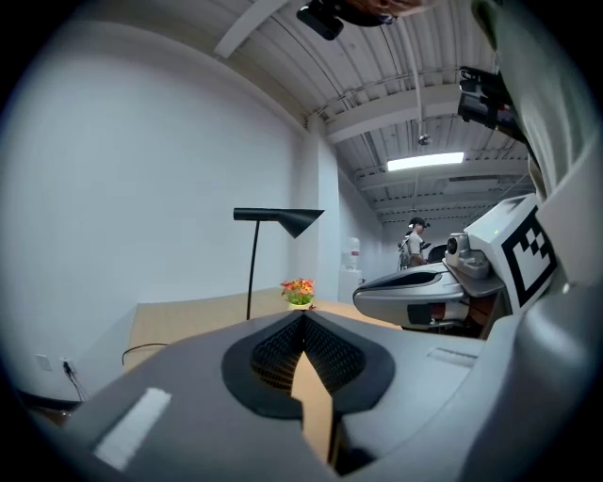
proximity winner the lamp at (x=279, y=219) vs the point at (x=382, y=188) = The lamp at (x=279, y=219).
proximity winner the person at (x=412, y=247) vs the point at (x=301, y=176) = The point at (x=301, y=176).
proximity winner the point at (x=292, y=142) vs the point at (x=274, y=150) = The point at (x=274, y=150).
